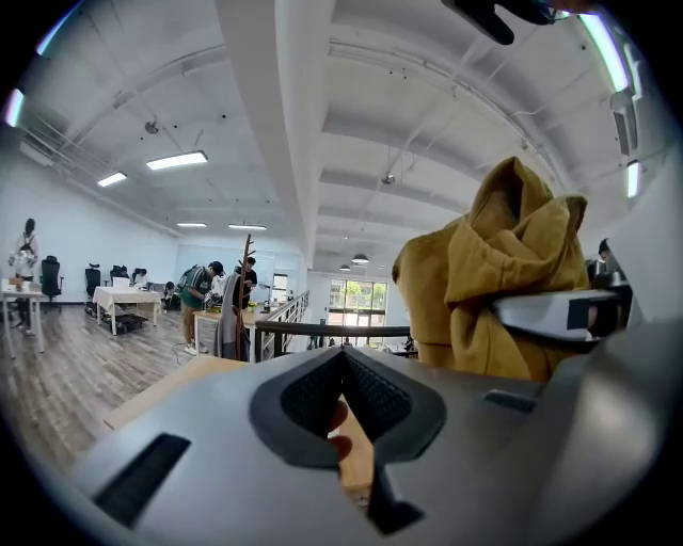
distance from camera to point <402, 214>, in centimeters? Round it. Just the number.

442

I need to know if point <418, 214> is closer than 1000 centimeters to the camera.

Yes.

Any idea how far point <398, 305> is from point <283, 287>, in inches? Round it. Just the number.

170

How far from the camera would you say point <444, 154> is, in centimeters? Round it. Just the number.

201

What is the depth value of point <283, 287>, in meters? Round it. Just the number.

5.13

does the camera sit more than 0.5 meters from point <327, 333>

Yes.

